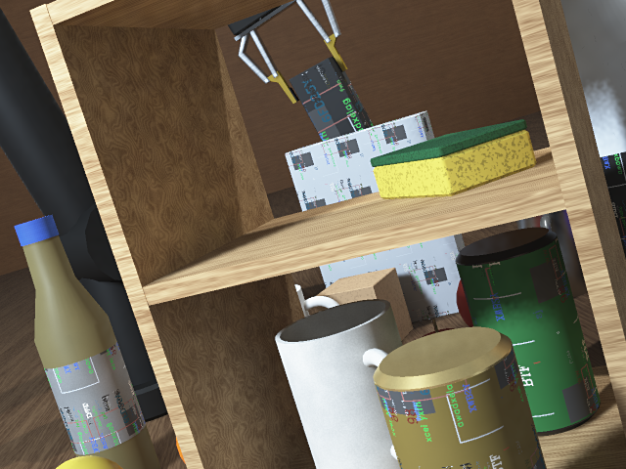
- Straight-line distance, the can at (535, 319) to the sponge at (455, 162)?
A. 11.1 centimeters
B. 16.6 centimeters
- A.
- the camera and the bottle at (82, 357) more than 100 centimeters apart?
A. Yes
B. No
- B.
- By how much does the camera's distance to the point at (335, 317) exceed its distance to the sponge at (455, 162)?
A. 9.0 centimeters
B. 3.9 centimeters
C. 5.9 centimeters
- A.
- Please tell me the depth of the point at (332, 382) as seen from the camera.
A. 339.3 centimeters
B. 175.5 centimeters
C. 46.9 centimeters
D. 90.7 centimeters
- C.
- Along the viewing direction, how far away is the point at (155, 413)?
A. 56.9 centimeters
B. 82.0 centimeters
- B.
